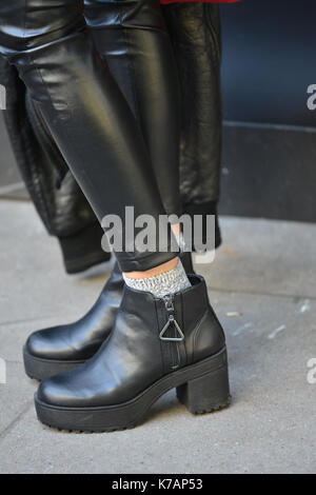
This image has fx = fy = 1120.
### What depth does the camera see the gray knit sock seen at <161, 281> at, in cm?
~141.5 cm

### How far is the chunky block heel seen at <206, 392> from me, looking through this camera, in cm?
~145.7 cm

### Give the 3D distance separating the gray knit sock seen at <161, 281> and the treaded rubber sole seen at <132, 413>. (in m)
~0.174 m

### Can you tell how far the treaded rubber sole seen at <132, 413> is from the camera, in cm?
~143.4 cm

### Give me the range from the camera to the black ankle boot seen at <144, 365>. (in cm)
~142.8 cm

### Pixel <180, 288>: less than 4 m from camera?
yes

